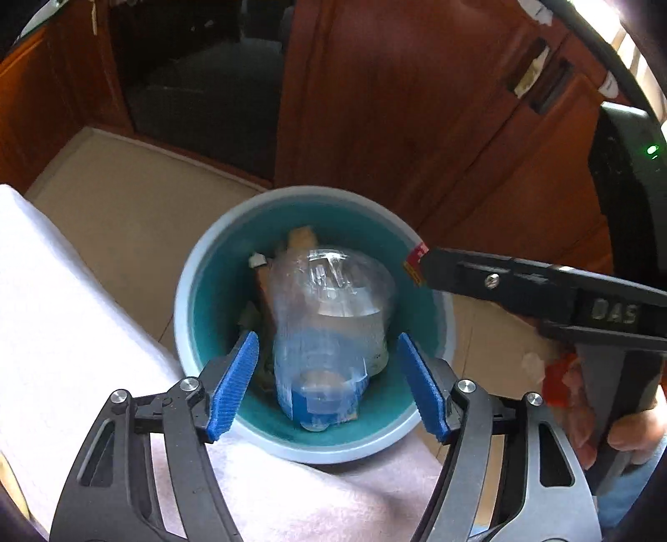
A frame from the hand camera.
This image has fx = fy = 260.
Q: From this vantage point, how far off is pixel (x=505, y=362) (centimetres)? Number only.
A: 66.4
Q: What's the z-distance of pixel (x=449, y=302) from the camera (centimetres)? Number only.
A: 23.3
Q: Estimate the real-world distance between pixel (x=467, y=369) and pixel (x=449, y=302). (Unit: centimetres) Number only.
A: 55.8
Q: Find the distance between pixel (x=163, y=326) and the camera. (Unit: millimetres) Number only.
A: 532
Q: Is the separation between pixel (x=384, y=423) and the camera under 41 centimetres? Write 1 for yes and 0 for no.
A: 1
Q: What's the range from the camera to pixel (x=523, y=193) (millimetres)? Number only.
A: 366
